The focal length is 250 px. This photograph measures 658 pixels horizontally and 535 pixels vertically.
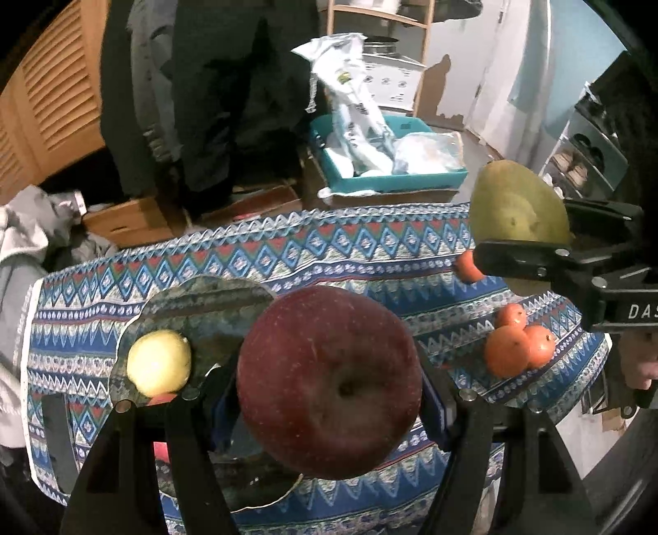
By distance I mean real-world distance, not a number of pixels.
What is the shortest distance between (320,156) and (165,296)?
0.40 meters

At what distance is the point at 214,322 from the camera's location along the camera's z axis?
27.3 centimetres

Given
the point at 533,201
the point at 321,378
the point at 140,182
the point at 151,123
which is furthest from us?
the point at 140,182

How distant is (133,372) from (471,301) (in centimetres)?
42.5

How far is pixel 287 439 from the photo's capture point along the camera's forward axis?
0.06 metres

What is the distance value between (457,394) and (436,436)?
0.02m

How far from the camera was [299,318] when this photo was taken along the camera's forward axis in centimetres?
7.7

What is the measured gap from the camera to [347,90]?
1.235ft

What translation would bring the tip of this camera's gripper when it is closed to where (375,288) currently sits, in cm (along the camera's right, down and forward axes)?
(5.7, -2.2, 16.6)

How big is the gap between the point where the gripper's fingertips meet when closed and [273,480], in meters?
0.17

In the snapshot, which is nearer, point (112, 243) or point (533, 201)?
point (533, 201)

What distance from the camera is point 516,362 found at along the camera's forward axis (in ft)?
0.73

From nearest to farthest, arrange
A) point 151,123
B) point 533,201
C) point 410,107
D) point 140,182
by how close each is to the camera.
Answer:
point 533,201, point 151,123, point 140,182, point 410,107

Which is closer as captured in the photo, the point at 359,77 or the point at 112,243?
the point at 359,77

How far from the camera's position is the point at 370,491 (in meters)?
0.18

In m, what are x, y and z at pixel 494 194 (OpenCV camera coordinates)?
(0.087, -0.043, 0.105)

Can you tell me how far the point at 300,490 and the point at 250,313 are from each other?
20.4cm

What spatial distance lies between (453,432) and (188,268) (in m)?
0.33

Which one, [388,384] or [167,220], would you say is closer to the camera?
[388,384]

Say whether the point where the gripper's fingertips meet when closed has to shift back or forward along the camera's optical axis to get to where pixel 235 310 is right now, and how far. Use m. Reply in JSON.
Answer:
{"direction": "forward", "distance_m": 0.150}

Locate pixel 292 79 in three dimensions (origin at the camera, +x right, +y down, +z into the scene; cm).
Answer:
(-6.8, -38.5, 37.5)

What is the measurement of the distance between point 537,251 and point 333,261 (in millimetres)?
233

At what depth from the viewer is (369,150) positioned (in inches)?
19.45

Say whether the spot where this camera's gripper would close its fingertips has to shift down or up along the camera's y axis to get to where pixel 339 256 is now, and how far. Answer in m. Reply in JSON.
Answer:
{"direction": "up", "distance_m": 0.060}

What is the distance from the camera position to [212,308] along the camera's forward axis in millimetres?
280

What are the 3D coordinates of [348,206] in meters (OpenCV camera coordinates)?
(0.043, -0.143, 0.492)

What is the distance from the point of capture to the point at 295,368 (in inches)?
2.62
